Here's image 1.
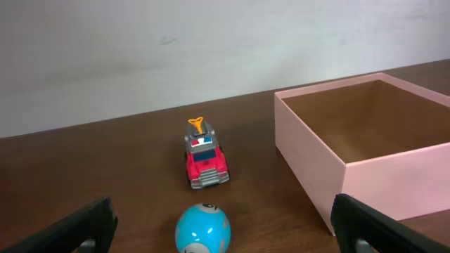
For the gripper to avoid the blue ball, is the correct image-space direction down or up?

Up.

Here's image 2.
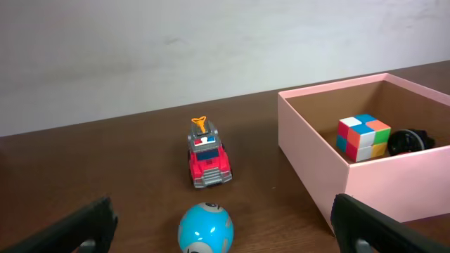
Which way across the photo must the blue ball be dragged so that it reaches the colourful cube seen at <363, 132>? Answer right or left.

Right.

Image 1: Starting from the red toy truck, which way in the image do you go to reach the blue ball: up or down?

Down.

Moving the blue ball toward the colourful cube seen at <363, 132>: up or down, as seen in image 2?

Up.

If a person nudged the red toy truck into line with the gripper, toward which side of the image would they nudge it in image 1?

Right.

